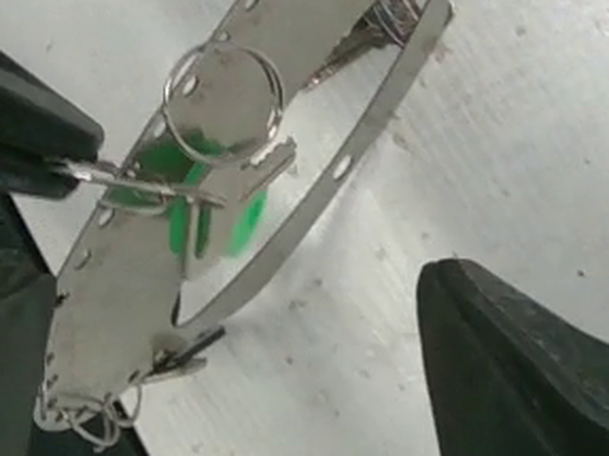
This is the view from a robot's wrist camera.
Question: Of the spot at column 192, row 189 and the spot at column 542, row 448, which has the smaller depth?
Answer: the spot at column 542, row 448

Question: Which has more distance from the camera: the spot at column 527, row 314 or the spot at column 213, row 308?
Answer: the spot at column 213, row 308

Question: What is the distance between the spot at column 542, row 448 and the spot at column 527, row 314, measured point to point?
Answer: 2.1cm

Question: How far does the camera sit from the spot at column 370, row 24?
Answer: 27.0cm

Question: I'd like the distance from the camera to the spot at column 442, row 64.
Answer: 26.6cm

